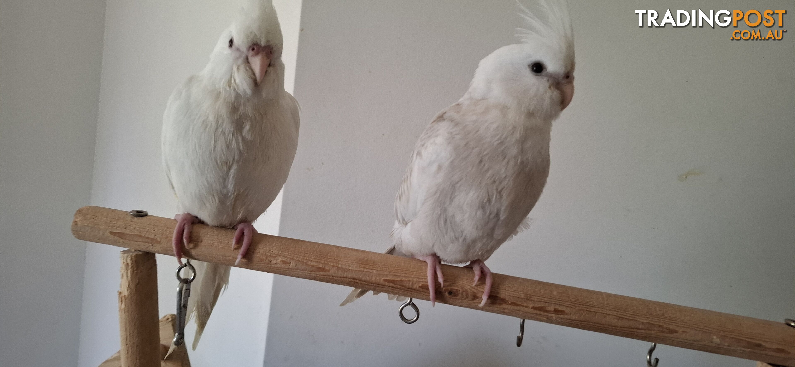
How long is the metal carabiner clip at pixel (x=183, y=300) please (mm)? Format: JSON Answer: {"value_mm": 45}
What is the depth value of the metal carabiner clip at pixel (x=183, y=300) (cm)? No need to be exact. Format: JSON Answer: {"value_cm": 21}
